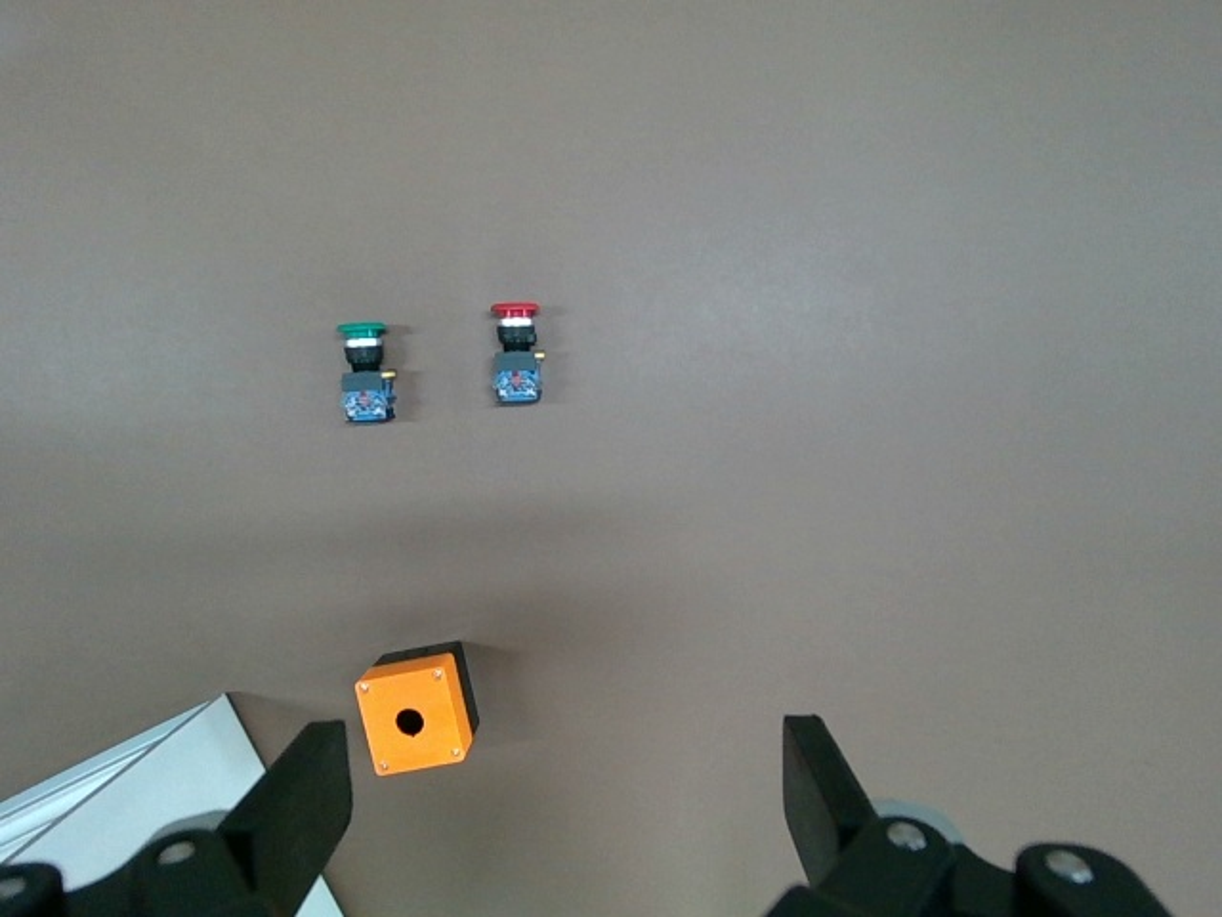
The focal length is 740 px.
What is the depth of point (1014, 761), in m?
0.636
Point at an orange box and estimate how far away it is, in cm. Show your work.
Location: (413, 698)
Edges: (363, 720), (471, 698)
Size in pixels = sqrt((471 - 363)**2 + (720 - 698)**2) = 110 px
Physical size ~ 8.5 cm
Depth = focal length * physical size / size in pixels = 740 * 8.5 / 110 = 57.2 cm
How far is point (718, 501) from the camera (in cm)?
61.8
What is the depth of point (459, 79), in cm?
58.5
